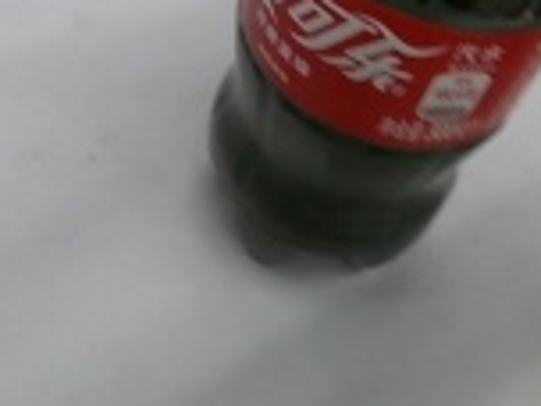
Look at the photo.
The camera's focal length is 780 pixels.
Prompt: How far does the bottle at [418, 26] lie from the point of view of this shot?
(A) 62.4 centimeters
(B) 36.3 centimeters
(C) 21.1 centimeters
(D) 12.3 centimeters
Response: D

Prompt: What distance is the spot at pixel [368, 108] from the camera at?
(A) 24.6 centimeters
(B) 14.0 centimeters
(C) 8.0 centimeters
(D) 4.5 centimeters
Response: B

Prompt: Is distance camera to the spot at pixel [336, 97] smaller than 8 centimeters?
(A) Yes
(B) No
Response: B

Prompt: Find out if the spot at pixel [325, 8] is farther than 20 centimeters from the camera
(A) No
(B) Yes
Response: A

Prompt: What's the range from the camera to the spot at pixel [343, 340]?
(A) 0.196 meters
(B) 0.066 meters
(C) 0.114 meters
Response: A

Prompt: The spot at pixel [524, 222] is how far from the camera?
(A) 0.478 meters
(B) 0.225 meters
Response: B

